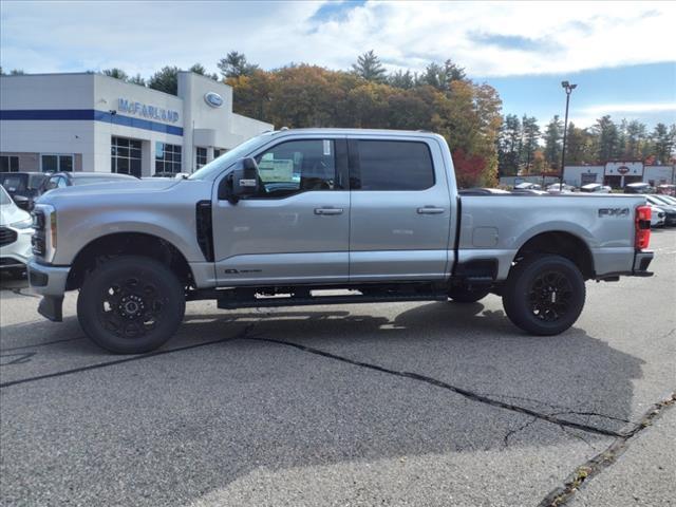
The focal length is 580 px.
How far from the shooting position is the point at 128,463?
3.33 m

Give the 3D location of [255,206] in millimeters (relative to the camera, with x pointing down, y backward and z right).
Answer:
(-440, -5453, -776)

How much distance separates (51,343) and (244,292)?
2.01 metres

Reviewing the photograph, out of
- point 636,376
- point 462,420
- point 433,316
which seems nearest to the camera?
point 462,420

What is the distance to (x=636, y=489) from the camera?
10.2 ft

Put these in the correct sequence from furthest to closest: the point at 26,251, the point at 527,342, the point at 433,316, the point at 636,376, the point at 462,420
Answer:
1. the point at 26,251
2. the point at 433,316
3. the point at 527,342
4. the point at 636,376
5. the point at 462,420

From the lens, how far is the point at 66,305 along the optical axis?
7707 millimetres

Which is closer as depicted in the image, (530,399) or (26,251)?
(530,399)

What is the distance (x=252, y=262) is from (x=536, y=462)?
3118 millimetres

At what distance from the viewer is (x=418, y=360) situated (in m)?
5.31

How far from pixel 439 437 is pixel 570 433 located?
88cm

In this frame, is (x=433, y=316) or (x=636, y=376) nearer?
(x=636, y=376)

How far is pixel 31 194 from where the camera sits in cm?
1587

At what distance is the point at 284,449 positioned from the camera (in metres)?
3.52

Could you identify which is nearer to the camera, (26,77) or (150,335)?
(150,335)

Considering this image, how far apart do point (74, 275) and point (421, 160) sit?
3615mm

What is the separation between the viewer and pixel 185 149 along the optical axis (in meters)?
40.5

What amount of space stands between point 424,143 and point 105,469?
431cm

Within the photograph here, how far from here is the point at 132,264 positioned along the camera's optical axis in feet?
17.4

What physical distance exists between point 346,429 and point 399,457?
0.49 meters

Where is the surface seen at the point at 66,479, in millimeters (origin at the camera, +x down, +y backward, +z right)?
(1218, -3146, -1469)

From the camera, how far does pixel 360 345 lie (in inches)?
228

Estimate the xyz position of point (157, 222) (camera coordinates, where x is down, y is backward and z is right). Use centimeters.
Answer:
(-28, -530, -164)
